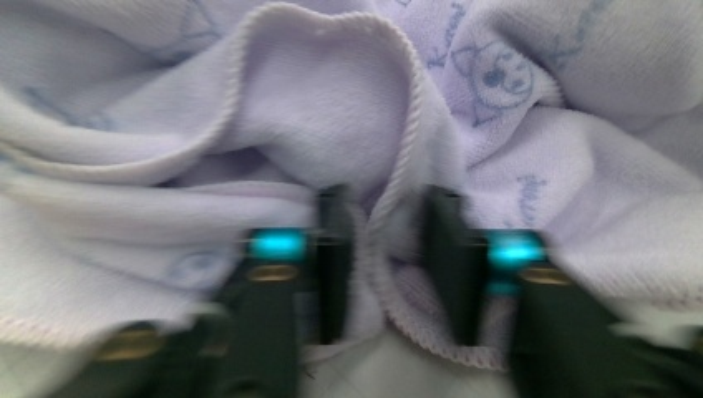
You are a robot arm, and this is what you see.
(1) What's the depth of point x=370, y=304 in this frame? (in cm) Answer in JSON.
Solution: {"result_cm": 9}
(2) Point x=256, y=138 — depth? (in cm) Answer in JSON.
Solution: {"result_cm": 10}
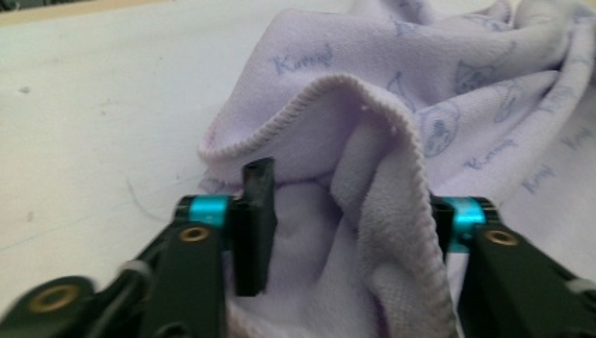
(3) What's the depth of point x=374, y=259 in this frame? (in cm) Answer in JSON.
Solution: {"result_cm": 9}
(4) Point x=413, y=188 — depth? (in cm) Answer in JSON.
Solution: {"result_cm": 8}
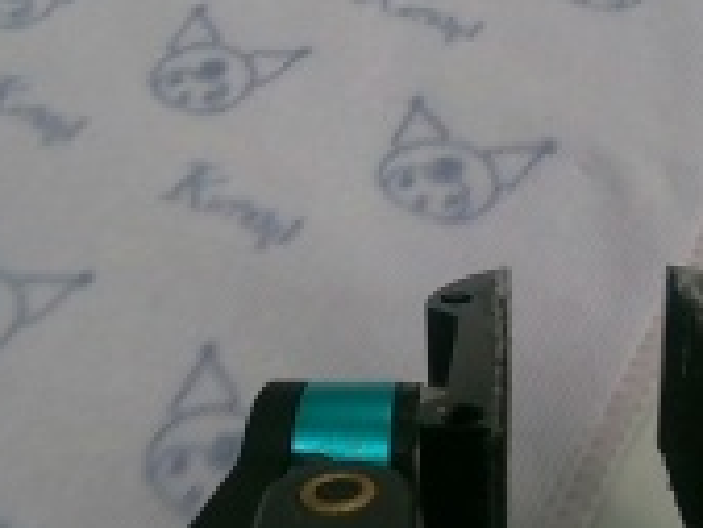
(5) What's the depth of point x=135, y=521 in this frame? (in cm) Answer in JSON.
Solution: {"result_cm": 11}
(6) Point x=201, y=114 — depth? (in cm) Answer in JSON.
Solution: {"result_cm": 18}
